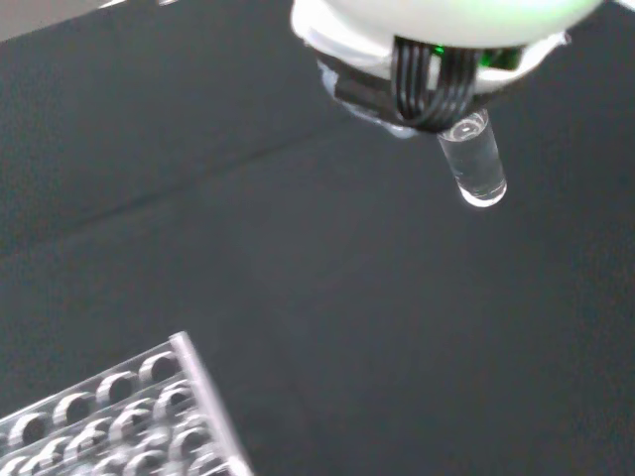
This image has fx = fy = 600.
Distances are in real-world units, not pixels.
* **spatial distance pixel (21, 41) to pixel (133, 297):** 16.2 in
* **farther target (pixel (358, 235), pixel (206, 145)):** pixel (206, 145)
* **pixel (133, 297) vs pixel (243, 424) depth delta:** 2.8 in
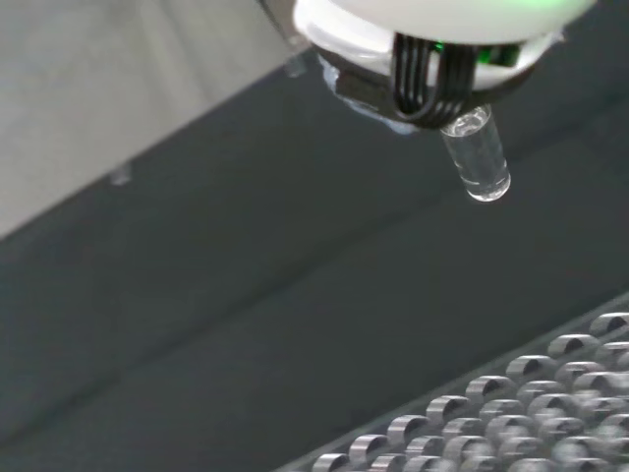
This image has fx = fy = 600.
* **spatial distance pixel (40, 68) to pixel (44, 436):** 40.2 in
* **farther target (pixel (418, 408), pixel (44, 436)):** pixel (44, 436)
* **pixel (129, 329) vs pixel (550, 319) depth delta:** 7.1 in
